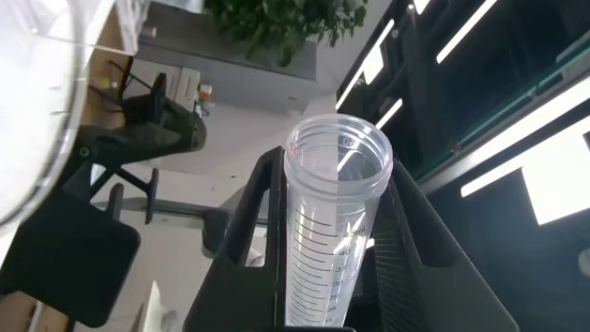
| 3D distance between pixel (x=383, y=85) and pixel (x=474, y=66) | 1.63 m |
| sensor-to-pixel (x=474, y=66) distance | 3.54 m |
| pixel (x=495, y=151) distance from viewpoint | 2.98 m |
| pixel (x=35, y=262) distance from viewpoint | 0.73 m |
